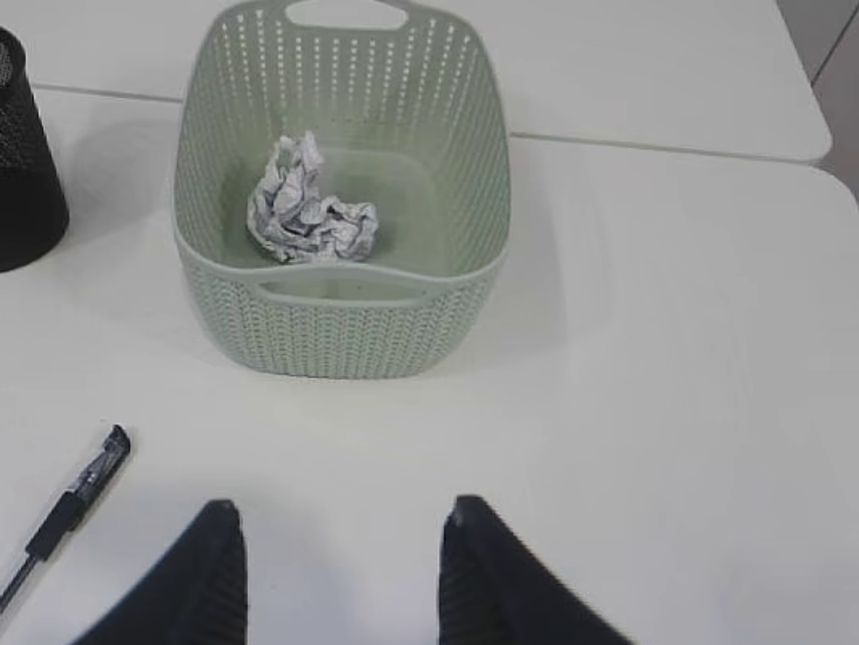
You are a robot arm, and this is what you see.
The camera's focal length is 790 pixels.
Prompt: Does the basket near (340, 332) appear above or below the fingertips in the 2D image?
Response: Above

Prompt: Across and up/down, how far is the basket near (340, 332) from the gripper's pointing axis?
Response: Right by 0.4 centimeters, down by 6.2 centimeters

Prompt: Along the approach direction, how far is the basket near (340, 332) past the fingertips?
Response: 22.3 centimeters

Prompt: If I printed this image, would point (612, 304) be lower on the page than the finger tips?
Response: No

